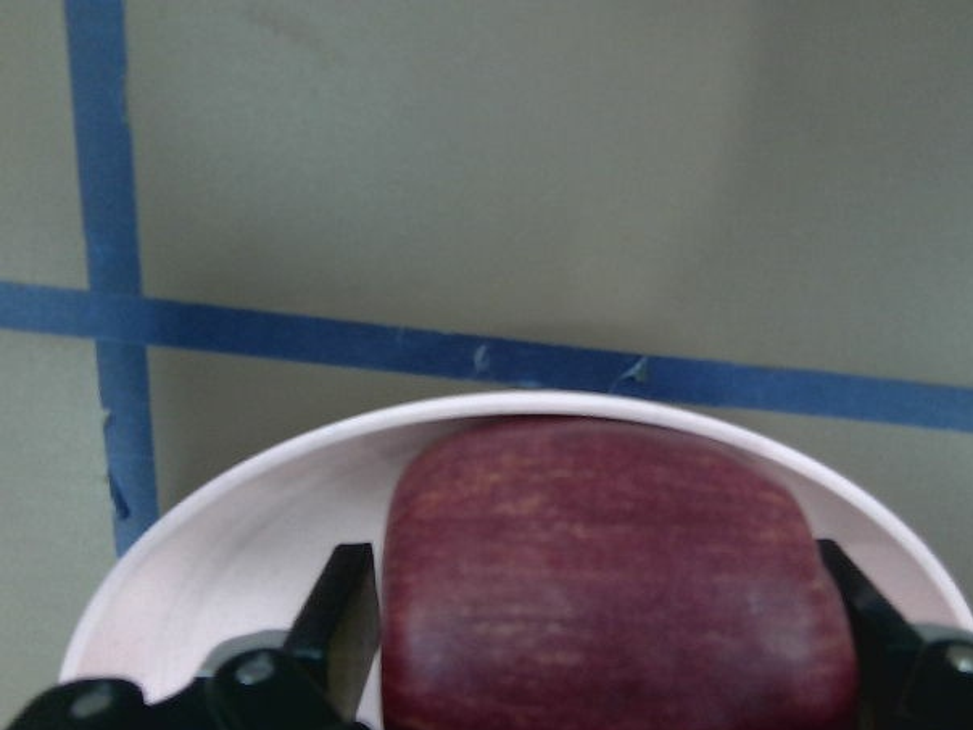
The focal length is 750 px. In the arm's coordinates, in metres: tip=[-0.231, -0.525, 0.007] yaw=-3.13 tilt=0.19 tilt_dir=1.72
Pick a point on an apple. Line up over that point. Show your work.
Apple: pixel (609, 597)
Where the gripper would land: (579, 540)
Error right in the image ~ -0.001 m
Error up in the image ~ 0.032 m (measured parallel to the ground, though from here the point appears below the landing spot)
Image right, in the arm's axes = (cos(yaw), sin(yaw)) = (cos(-3.13), sin(-3.13)) = (-1.000, -0.012)
Image up, in the arm's axes = (-sin(yaw), cos(yaw)) = (0.012, -1.000)
Move = error right * image right + error up * image up = -0.001 * (-1.000, -0.012) + 0.032 * (0.012, -1.000) = (0.001, -0.032) m
New position = tip + move = (-0.231, -0.525) + (0.001, -0.032) = (-0.230, -0.557) m
Length of the move = sqrt(0.001**2 + (-0.032)**2) = 0.032 m
Lined up before the move (within 0.02 m)? 0.032 >= 0.02, so no
